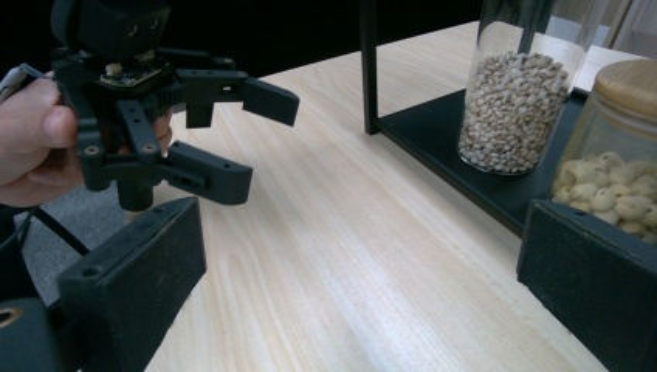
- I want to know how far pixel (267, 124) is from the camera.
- It's about 37.2cm away.
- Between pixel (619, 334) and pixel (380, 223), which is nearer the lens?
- I'd say pixel (619, 334).
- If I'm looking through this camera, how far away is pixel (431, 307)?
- Around 18.9cm.
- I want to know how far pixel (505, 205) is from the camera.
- The depth is 23.1cm.
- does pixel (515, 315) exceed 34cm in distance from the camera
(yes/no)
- no
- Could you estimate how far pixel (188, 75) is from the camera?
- Approximately 21.8cm.
